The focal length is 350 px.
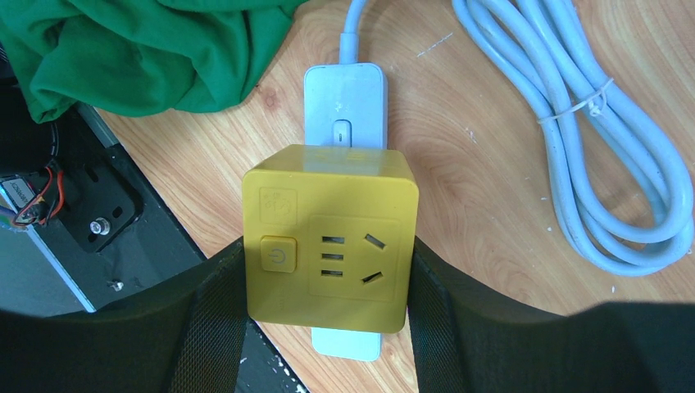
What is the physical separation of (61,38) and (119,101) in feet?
0.14

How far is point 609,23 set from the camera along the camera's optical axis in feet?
0.57

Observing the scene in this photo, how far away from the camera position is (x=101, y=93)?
0.655 feet

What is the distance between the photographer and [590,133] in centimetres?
18.4

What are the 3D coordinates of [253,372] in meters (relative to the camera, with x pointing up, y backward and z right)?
(-0.139, -0.272, -0.070)

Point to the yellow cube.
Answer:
(328, 237)

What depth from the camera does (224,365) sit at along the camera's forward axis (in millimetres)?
106

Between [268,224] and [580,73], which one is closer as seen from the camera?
[268,224]

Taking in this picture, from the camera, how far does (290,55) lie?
0.22 meters

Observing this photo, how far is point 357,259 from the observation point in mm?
118

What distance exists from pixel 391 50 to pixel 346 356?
18.5cm

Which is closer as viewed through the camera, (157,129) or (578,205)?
(578,205)

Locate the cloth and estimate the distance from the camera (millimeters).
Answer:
(140, 49), 201 millimeters

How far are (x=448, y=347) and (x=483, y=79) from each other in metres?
0.16

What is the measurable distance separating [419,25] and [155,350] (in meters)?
0.19

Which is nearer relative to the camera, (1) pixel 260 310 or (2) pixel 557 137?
(1) pixel 260 310

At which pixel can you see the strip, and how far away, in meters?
(344, 101), 0.186 meters

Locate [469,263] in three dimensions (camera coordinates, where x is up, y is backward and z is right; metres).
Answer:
(-0.042, -0.214, 0.076)

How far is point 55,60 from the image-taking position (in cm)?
19.0

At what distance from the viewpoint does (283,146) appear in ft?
0.75
